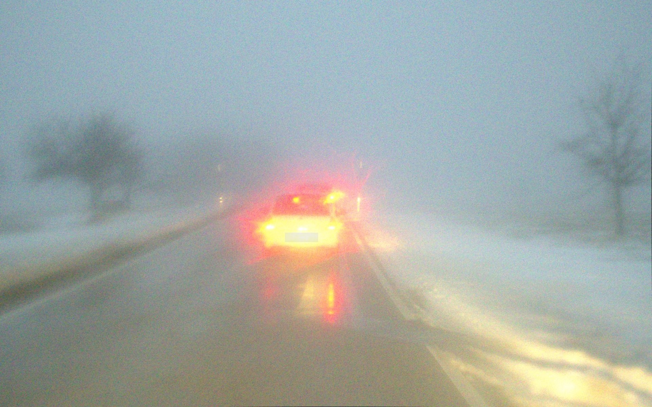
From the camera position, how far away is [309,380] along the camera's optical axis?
29.6ft

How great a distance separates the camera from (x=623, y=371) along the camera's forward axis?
8981 mm

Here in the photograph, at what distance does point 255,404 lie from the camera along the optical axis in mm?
8103

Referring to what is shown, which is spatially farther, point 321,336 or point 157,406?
point 321,336

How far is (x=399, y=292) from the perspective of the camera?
666 inches

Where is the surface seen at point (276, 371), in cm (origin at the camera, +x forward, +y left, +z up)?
(963, 39, -142)

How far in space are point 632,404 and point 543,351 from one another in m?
2.23

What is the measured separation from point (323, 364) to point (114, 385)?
6.60 feet

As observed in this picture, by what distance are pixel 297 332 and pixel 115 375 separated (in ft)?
10.1

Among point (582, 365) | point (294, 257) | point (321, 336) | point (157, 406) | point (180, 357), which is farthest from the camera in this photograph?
point (294, 257)

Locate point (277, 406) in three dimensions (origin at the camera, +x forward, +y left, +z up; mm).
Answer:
(7942, 319, -1406)

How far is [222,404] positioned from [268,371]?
1.52 meters

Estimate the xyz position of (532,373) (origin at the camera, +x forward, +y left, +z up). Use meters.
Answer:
(9.28, -1.67, -1.38)

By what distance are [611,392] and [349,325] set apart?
4.93 metres

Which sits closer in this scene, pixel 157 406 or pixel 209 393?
pixel 157 406

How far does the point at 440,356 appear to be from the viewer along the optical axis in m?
10.4

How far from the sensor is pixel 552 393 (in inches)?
331

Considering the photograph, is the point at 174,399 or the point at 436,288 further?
the point at 436,288

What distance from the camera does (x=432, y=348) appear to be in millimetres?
10886

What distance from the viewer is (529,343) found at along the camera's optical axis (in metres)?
10.6

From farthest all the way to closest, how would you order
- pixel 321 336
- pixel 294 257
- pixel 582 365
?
pixel 294 257 → pixel 321 336 → pixel 582 365

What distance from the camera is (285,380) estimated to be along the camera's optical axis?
904 centimetres

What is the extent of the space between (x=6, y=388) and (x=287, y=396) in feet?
6.82
